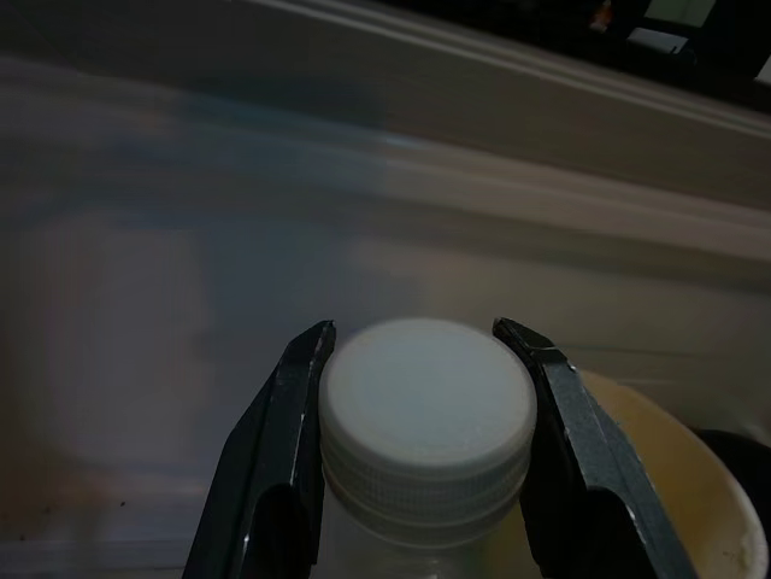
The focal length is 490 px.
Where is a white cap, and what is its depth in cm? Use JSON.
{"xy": [427, 403], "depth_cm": 7.5}
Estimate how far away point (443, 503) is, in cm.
7.0
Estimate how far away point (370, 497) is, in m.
0.072
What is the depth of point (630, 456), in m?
0.068
